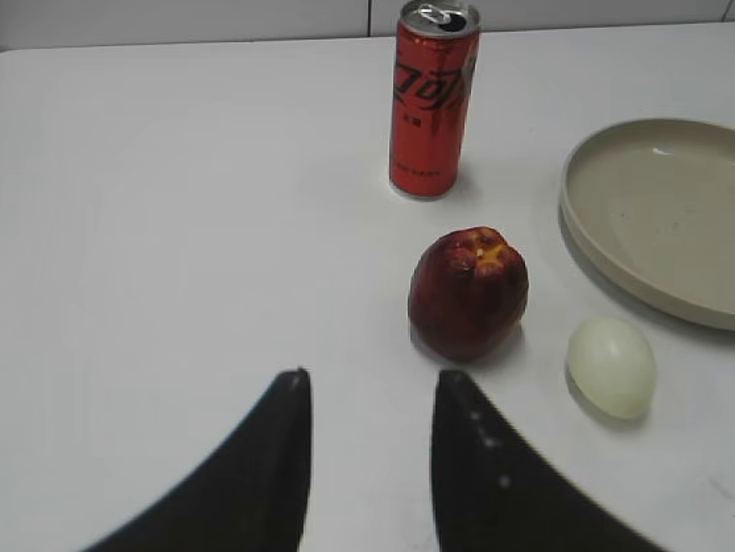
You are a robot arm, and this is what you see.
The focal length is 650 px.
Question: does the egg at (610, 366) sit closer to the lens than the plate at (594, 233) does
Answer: yes

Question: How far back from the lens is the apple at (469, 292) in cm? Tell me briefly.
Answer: It's roughly 33.7 cm from the lens.

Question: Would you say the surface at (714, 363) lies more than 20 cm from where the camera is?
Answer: yes

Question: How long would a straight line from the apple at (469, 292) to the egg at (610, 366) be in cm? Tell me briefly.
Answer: About 8.1 cm apart.

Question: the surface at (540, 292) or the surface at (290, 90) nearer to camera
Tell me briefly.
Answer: The nearer one is the surface at (540, 292).

